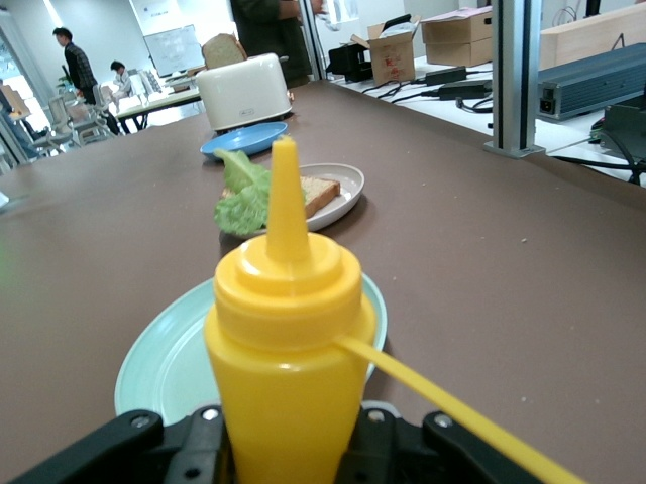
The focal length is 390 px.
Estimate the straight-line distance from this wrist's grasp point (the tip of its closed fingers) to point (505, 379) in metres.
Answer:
0.145

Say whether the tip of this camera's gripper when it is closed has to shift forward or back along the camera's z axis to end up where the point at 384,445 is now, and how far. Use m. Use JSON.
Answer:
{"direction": "back", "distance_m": 0.062}

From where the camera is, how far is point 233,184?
0.507 meters

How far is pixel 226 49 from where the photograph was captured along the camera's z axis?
101.7cm

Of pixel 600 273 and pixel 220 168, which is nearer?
pixel 600 273

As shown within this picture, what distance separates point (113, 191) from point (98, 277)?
0.406m

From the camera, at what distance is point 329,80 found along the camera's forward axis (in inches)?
60.12

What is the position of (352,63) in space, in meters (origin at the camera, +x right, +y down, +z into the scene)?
(0.095, -0.635, 1.364)

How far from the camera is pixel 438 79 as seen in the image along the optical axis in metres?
1.061

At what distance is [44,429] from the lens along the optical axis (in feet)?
0.937

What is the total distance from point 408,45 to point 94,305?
1.098 m

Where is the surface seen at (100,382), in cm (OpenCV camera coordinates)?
(-18.4, 11.3, 31.6)

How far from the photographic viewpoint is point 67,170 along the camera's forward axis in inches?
43.92

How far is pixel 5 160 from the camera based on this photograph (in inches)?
54.24

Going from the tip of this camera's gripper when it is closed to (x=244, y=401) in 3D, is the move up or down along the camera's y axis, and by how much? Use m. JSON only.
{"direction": "up", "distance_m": 0.023}

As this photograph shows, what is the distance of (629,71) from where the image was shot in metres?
0.603

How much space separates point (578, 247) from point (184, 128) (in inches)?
48.95

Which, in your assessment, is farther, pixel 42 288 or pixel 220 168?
pixel 220 168

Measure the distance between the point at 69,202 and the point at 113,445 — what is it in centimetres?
87.4

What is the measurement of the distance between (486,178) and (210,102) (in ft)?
2.572

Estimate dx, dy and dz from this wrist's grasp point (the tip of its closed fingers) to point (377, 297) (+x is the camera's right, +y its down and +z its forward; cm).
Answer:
(4.9, -1.9, 13.0)

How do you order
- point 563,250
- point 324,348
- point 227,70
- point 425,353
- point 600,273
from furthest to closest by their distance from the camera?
1. point 227,70
2. point 563,250
3. point 600,273
4. point 425,353
5. point 324,348

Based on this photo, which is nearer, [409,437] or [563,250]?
[409,437]

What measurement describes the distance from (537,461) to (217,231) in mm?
491

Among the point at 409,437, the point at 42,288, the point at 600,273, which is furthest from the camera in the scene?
the point at 42,288

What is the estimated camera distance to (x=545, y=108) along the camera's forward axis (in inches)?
24.92

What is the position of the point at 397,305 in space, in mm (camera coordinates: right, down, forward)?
(58, 50, 319)
